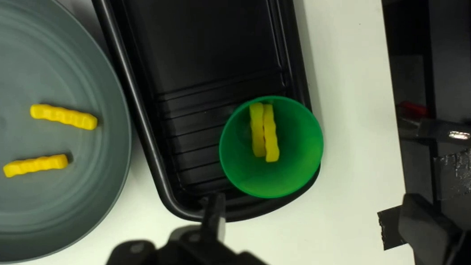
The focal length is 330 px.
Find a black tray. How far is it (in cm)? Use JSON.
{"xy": [206, 54], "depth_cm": 29.8}
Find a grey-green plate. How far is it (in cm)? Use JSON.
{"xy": [34, 58], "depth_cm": 28.7}
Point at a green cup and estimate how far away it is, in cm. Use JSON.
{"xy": [268, 180], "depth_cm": 27.1}
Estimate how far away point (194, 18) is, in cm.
28.9
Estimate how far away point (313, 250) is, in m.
0.367
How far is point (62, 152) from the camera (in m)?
0.309
